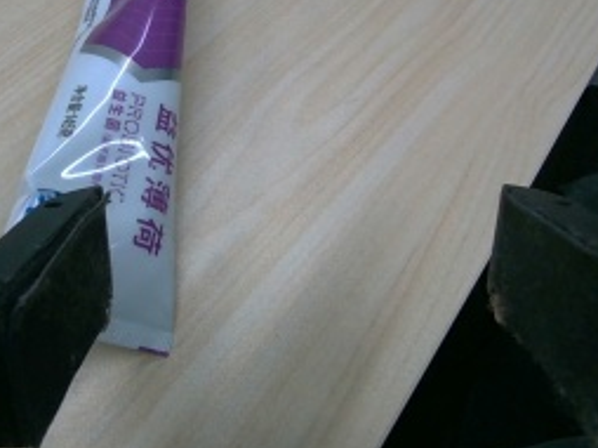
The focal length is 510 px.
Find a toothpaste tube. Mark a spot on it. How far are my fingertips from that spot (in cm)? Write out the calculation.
Where the fingertips would meet: at (305, 211), depth ≈ 11.4 cm
Toothpaste tube: at (107, 142), depth ≈ 12.1 cm
Forward = object depth - fingertip depth = 12.1 - 11.4 = 0.7 cm
Right of the fingertips ≈ -4.6 cm
Down from the fingertips ≈ -1.6 cm
Straight-line distance = √(forward² + right² + down²) = √(0.7² + (-4.6)² + (-1.6)²) = 4.9 cm
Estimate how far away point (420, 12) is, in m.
0.188
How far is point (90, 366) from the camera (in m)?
0.118
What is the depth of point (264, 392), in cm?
11.8
